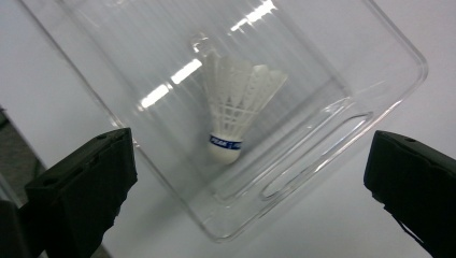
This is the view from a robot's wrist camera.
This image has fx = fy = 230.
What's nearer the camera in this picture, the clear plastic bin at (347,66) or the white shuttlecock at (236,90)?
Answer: The white shuttlecock is nearer the lens.
